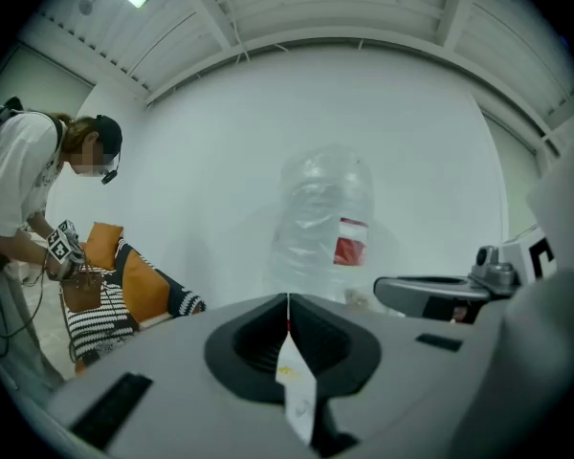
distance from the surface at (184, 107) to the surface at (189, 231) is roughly 1448 mm
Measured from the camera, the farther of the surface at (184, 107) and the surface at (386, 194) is the surface at (184, 107).
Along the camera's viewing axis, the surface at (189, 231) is 780 mm out.
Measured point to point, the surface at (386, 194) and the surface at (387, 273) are 318 mm apart.
